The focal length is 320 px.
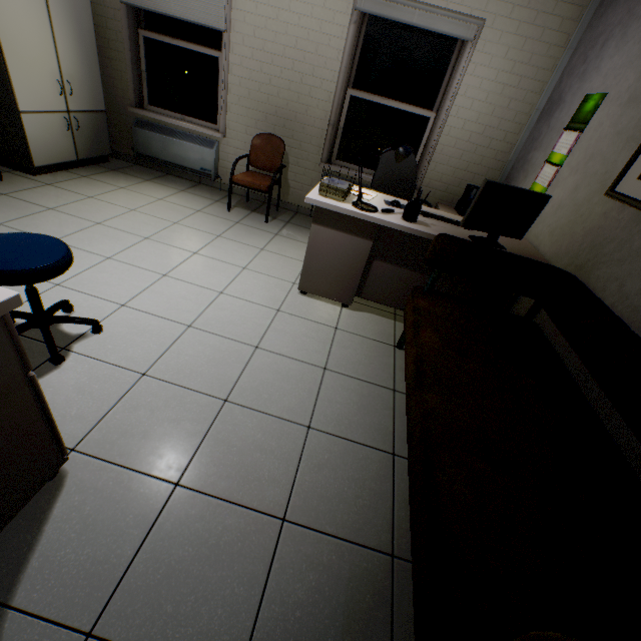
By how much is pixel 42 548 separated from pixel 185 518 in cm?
48

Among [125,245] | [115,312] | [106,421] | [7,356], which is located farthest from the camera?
[125,245]

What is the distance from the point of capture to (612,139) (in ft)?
7.13

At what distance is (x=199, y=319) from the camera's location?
2.34 metres

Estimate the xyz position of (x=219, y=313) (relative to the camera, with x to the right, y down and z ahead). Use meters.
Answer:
(-0.77, -0.05, 2.45)

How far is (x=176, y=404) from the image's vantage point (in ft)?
5.74

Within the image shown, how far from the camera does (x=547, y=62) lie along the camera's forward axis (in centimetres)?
334

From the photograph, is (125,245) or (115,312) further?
(125,245)

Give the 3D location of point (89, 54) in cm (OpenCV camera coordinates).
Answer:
(-274, -316, 380)

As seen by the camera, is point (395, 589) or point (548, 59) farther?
point (548, 59)

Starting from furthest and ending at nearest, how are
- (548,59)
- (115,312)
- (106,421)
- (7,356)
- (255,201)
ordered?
1. (255,201)
2. (548,59)
3. (115,312)
4. (106,421)
5. (7,356)

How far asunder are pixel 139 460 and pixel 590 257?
282cm

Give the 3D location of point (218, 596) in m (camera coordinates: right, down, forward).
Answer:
(-0.37, 1.00, 1.17)

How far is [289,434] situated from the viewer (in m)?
1.76

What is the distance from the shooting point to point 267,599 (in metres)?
1.19

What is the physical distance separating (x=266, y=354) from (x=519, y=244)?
2.24 metres

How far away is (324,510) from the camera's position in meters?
1.49

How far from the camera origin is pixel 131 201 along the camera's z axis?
12.1 feet

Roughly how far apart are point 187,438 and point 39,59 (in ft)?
14.2

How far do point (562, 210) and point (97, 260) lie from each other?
12.2ft

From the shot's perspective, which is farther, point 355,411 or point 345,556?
point 355,411

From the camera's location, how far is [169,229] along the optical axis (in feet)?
11.0

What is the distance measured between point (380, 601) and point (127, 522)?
1.05 m
